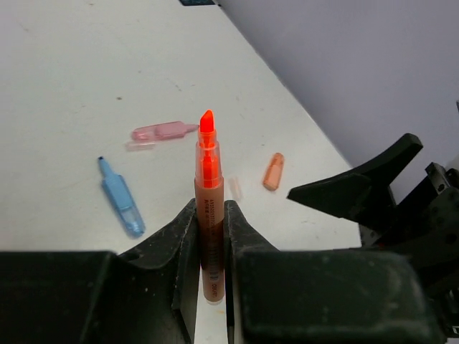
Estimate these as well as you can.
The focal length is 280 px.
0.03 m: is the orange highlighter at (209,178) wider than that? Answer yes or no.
No
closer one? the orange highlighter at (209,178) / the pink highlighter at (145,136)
The orange highlighter
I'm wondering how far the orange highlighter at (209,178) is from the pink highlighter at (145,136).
~344 mm
